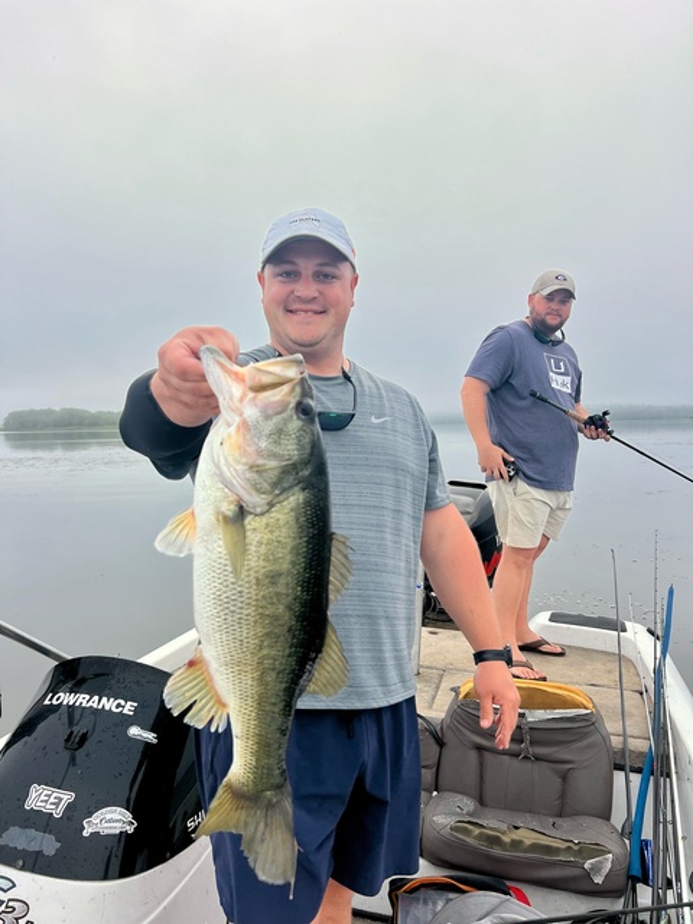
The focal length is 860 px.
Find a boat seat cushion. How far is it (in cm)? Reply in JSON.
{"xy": [532, 757], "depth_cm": 250.9}
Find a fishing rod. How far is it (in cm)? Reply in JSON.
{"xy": [622, 711], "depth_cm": 258.0}
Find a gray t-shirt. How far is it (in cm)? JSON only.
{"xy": [377, 529], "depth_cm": 172.1}
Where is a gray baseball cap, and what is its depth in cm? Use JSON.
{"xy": [309, 228], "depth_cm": 172.6}
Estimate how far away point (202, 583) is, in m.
1.407
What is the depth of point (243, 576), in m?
1.409
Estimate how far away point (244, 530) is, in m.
1.416
